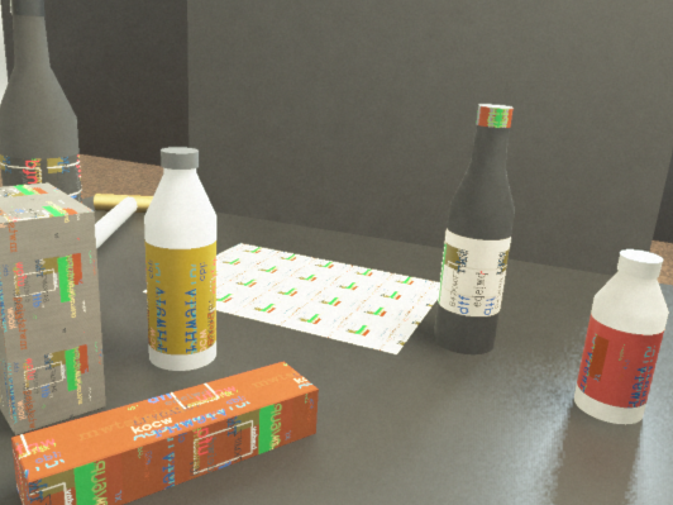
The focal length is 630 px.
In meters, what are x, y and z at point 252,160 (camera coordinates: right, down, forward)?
(-0.179, -0.196, 1.326)

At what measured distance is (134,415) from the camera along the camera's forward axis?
406 mm

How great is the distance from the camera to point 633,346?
0.483 meters

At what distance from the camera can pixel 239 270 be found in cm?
78.2

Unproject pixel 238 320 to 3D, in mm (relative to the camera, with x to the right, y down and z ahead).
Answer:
(-101, 70, 643)

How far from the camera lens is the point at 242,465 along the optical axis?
426 millimetres

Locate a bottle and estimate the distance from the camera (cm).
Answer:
(477, 242), 56.8 cm

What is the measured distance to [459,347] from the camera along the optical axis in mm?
603

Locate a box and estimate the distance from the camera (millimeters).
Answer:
[34, 301], 422 millimeters

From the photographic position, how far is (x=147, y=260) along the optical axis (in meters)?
0.522

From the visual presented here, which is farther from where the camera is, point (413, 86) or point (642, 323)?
point (413, 86)

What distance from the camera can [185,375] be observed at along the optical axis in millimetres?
533

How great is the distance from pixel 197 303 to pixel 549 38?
2.733 feet

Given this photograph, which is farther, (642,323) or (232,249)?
(232,249)

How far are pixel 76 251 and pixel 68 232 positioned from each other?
0.015m

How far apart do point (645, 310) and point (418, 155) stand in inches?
30.19

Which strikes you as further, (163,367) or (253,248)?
(253,248)

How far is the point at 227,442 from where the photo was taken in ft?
1.368

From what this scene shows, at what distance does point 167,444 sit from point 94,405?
115mm
